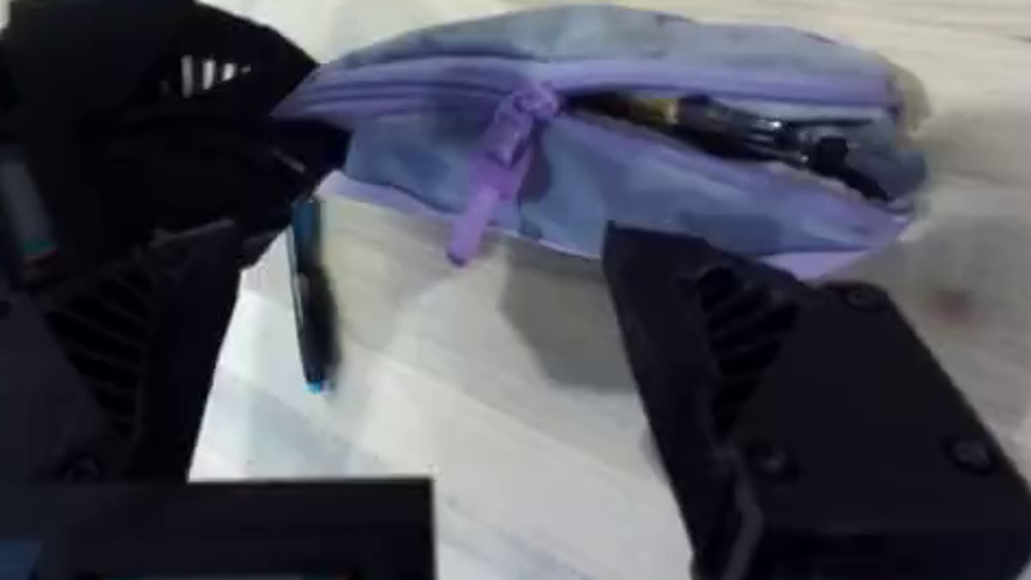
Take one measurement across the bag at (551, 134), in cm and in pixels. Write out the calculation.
Physical size ~ 17.4 cm
Endpoints: (342, 127), (917, 149)
Size in pixels = sqrt((917 - 342)**2 + (149 - 127)**2) = 575 px
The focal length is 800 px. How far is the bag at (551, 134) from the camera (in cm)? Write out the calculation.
Distance = focal length * physical size / size in pixels = 800 * 17.4 / 575 = 24.2 cm
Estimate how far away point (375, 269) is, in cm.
37.4
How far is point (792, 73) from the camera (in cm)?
21.5
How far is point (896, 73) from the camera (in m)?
0.265
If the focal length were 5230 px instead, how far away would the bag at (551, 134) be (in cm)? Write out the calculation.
Distance = focal length * physical size / size in pixels = 5230 * 17.4 / 575 = 158.3 cm
